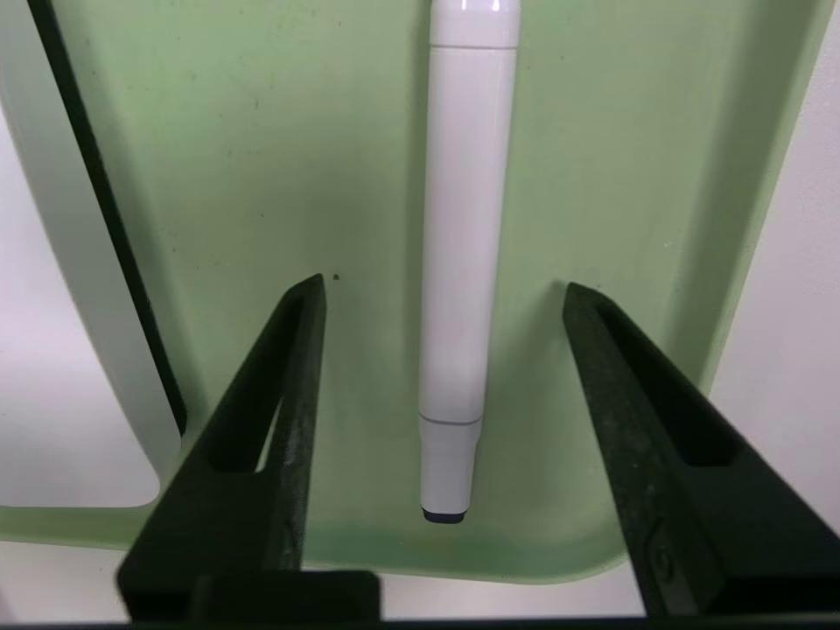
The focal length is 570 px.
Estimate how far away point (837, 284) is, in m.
0.123
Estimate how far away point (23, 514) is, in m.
0.179
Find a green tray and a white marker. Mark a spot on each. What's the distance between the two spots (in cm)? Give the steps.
Green tray: at (254, 97), depth: about 11.6 cm
White marker: at (476, 24), depth: about 9.7 cm
Offset across the image: about 4.4 cm
Depth offset = 11.6 - 9.7 = 1.9 cm
Distance = sqrt(offset across the image^2 + depth offset^2) = sqrt(4.4^2 + 1.9^2) = 4.8 cm
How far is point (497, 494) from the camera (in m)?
0.160
